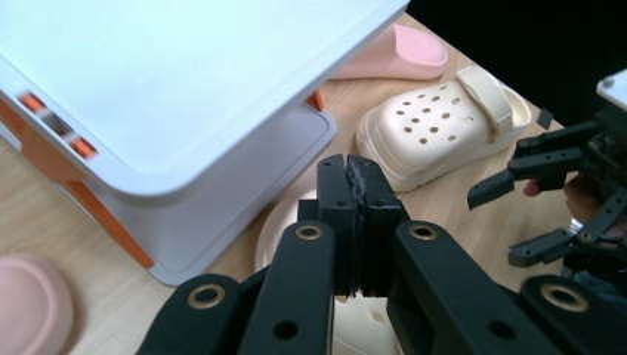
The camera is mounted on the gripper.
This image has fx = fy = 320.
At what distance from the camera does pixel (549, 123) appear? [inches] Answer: 20.1 inches
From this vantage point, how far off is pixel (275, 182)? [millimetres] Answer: 314 millimetres
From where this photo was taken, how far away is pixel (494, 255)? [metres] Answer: 0.357 metres
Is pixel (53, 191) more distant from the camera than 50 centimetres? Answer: No
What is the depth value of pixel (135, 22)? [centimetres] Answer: 15.3 centimetres
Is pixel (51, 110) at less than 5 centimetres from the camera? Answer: No
